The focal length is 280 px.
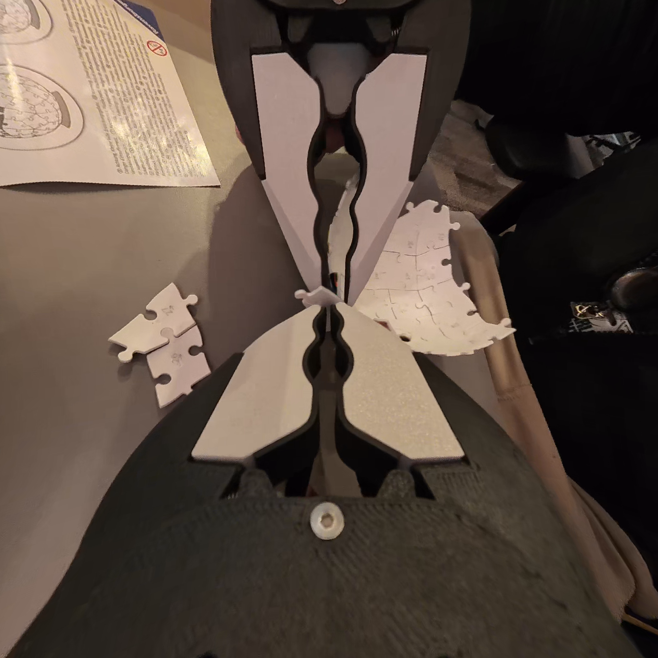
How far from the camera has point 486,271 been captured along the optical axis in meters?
0.295

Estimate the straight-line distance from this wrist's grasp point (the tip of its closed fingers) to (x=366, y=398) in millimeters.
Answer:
73

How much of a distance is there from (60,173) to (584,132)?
0.443 meters

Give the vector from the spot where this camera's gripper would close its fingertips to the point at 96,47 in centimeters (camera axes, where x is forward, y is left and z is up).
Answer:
(2.7, 14.3, 16.3)

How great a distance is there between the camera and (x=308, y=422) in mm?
71

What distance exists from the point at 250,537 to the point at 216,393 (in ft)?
0.134

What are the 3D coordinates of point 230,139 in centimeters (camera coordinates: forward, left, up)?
(19.7, 7.1, 13.5)

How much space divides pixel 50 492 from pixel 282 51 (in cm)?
19.1

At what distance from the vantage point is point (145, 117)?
17.3 cm

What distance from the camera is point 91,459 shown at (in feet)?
0.383

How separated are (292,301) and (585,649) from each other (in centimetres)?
16.7

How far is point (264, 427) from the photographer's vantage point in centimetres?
7.0

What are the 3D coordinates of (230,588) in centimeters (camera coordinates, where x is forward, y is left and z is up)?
(4.1, 1.5, -3.9)

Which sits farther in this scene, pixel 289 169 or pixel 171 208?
pixel 171 208

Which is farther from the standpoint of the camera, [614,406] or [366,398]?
[614,406]

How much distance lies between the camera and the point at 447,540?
46mm

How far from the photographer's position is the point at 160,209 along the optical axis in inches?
6.32

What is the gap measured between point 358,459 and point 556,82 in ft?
1.147

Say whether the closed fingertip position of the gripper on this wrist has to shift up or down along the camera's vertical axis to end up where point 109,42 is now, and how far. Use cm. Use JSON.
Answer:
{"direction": "up", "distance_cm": 17.2}

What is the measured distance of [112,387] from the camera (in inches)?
4.99

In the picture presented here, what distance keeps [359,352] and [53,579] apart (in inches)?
5.56

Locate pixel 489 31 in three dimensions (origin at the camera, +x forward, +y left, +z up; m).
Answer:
(0.208, -0.120, 0.224)

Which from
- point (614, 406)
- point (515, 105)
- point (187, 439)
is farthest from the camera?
point (515, 105)

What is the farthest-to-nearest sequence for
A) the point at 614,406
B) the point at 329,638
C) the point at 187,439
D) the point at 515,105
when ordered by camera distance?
the point at 515,105 → the point at 614,406 → the point at 187,439 → the point at 329,638

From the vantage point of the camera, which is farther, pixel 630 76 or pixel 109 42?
pixel 630 76

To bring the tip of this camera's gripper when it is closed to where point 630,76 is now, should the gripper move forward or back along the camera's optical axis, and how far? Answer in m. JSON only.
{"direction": "forward", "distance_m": 0.086}

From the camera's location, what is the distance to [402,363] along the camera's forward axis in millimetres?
90
